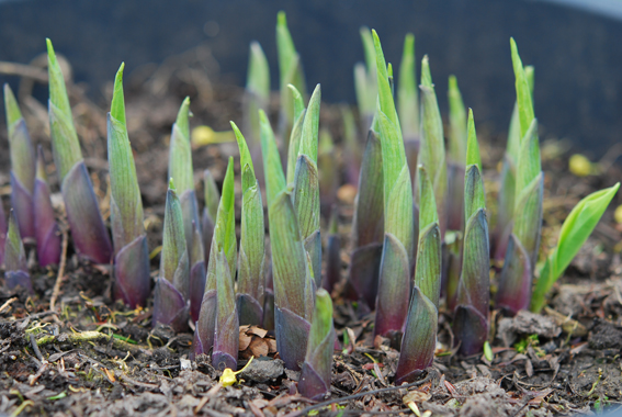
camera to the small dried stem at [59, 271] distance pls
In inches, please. Approximately 15.8 in.
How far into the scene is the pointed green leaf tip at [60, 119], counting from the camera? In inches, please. Approximately 14.9 in.
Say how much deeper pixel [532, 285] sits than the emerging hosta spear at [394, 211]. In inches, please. Approximately 2.2 in.
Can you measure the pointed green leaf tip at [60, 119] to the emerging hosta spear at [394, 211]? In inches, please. Approximately 6.2 in.
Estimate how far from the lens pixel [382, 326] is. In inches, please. Approximately 14.8 in.
